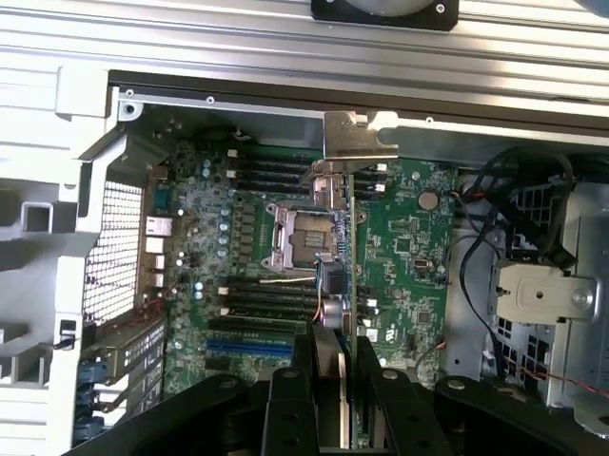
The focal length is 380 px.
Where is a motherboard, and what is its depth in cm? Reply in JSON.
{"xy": [248, 242], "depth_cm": 37.8}
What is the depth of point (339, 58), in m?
0.396
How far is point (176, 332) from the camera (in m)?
0.383
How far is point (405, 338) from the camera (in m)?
0.390
